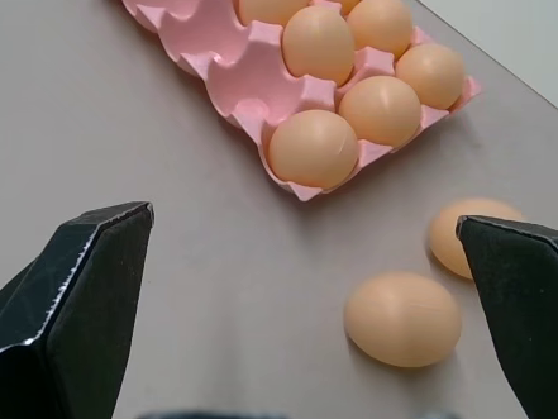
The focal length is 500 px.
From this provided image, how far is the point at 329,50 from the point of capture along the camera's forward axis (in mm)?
255

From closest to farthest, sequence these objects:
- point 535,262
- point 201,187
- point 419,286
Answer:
point 535,262 < point 419,286 < point 201,187

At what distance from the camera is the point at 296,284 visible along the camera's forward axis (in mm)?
217

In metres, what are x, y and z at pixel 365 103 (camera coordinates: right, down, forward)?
(0.042, -0.052, 0.242)

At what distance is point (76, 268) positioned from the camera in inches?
2.55

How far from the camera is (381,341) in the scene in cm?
18.6

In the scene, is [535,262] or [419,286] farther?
[419,286]

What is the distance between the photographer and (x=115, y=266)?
77 mm

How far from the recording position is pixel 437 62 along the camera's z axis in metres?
0.262

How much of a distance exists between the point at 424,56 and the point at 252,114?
0.099 meters

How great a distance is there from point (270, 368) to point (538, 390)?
129 mm

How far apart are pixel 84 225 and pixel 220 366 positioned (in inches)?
5.20

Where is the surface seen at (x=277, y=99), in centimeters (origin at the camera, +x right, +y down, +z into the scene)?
(-0.1, -5.6, 25.2)

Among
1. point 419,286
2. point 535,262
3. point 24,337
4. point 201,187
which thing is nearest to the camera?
point 24,337

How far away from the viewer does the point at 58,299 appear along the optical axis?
0.198 ft

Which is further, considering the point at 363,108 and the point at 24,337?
the point at 363,108

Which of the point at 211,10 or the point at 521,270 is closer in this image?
the point at 521,270

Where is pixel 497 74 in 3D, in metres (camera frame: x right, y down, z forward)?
(0.142, -0.088, 0.324)

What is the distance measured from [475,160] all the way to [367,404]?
0.497 ft

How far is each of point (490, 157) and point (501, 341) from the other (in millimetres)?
213

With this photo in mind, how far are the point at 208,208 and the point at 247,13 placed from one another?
0.115m

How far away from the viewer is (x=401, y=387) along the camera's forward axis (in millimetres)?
196

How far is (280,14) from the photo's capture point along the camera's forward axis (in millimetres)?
271
